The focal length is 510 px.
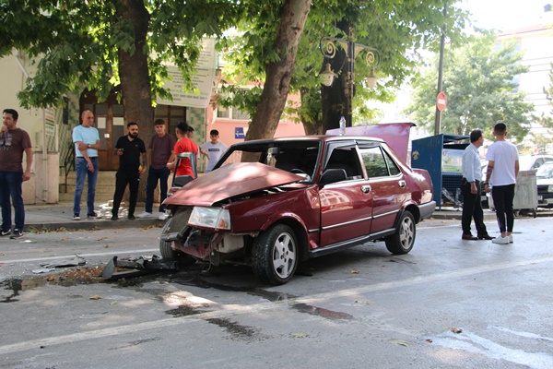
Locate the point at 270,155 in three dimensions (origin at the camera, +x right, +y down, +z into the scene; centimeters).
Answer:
(-8, -36, 643)

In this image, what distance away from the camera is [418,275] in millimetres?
5984

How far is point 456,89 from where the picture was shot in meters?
37.8

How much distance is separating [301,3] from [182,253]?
23.9ft

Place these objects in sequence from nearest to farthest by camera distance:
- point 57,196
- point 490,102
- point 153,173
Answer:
point 153,173, point 57,196, point 490,102

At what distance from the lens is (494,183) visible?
8516 mm

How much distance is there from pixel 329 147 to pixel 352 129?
826 centimetres

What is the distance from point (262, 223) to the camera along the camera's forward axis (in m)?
5.07

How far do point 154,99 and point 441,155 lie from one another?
8417 millimetres

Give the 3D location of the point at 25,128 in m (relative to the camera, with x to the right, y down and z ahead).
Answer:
(-7.44, -1.65, 15.17)

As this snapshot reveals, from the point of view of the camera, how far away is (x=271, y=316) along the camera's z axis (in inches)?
168

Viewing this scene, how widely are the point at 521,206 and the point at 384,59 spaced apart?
683 centimetres

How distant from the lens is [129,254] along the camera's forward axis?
6988 mm

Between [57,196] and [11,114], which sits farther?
[57,196]

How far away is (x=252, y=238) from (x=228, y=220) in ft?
1.71

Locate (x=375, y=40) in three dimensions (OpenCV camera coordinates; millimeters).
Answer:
(3372, -4909, 17438)

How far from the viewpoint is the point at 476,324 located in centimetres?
417

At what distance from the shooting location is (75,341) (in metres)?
3.62

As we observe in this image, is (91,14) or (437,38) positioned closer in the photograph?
(91,14)

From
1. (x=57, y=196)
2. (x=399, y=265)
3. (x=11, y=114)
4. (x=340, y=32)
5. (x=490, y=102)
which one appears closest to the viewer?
(x=399, y=265)

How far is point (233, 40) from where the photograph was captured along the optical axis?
1973cm

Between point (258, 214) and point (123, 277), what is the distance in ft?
5.54

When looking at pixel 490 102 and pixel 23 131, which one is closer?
pixel 23 131
